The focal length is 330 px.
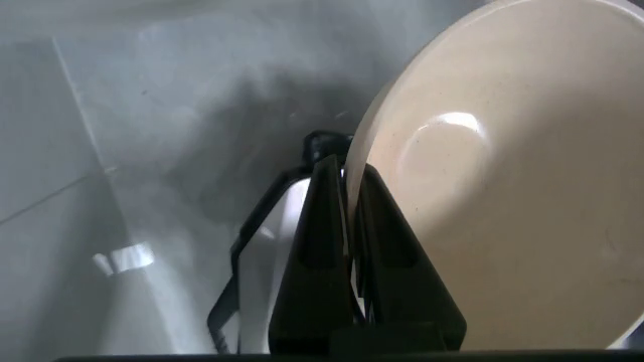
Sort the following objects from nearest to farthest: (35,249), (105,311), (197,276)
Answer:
(35,249) → (105,311) → (197,276)

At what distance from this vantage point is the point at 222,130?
62.8 cm

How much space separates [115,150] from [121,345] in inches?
13.53

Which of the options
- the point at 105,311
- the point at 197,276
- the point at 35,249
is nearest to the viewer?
the point at 35,249

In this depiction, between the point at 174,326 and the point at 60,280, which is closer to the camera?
the point at 60,280

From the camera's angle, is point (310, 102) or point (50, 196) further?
point (310, 102)

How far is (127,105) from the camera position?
574 mm

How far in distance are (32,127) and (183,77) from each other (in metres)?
0.232

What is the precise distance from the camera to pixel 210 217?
69.3cm

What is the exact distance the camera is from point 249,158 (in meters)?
0.659

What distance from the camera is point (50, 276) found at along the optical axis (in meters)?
0.426

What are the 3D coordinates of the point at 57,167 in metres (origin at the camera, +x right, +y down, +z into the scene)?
(-0.391, -0.026, 0.483)

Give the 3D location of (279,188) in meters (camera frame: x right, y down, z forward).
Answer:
(-0.057, 0.005, 0.461)

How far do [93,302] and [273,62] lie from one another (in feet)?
1.637

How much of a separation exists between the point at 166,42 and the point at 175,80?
0.063 m

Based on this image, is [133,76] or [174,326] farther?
[174,326]

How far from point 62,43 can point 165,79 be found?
15.9cm

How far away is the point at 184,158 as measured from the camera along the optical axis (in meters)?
0.630

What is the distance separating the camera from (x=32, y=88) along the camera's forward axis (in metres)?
0.458

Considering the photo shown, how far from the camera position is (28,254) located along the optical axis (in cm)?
39.7

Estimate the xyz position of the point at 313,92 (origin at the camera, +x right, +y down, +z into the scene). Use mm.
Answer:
(-13, -183, 641)

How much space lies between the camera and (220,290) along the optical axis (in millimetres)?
770

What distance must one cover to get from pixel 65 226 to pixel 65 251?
0.037m
